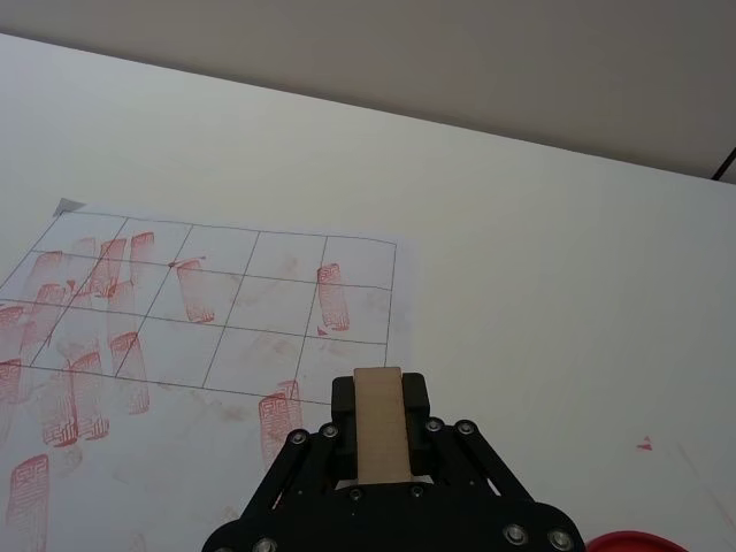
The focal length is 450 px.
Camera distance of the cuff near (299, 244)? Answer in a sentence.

I don't see a cuff.

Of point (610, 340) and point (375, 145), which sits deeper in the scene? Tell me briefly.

Probably point (375, 145).

